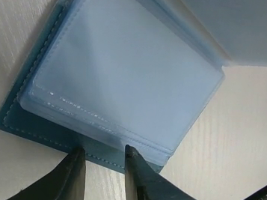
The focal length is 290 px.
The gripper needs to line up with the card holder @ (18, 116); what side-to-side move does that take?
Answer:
3.7 cm to the left
